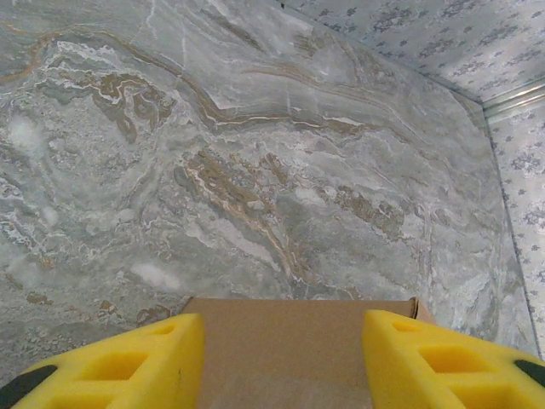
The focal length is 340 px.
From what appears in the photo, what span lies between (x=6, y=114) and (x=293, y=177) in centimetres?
20.9

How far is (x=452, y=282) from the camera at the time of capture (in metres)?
0.455

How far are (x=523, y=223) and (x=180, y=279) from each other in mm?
738

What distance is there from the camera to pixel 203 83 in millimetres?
268

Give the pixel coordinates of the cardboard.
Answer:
(294,316)

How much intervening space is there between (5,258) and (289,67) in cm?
27.8

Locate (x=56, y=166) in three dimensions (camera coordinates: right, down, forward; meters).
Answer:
(-0.128, -0.022, 0.193)

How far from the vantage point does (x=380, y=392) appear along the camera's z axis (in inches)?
3.11

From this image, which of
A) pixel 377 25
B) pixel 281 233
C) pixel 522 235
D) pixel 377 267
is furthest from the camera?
pixel 522 235

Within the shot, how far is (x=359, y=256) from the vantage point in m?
0.345

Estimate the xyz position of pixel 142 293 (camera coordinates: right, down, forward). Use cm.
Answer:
(-8.4, 5.6, 20.9)

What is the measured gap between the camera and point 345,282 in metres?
0.324

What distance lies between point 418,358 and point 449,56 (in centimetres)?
58.1

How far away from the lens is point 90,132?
20.8 cm

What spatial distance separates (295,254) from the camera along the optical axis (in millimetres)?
293

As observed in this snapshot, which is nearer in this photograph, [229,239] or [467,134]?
[229,239]

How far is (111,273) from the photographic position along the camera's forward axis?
0.657 ft

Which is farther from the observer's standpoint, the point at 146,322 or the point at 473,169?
the point at 473,169
